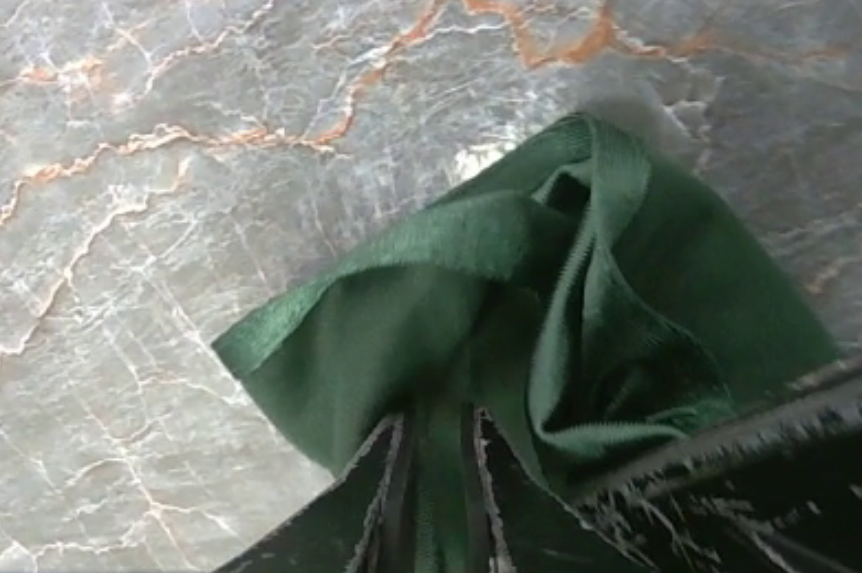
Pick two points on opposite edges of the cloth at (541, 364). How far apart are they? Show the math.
Physical size ≈ 4.9 cm
Endpoints: (422, 212), (619, 464)
Apparent size = √((619 − 422)² + (464 − 212)²) = 320 px
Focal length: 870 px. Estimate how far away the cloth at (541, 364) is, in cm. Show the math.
Depth = focal length × physical size ÷ apparent size = 870 × 4.9 ÷ 320 = 13.3 cm
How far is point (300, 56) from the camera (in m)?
0.155
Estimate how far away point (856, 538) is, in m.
0.089
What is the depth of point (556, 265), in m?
0.133
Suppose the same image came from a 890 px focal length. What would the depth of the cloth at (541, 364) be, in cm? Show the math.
Depth = focal length × physical size ÷ apparent size = 890 × 4.9 ÷ 320 = 13.6 cm
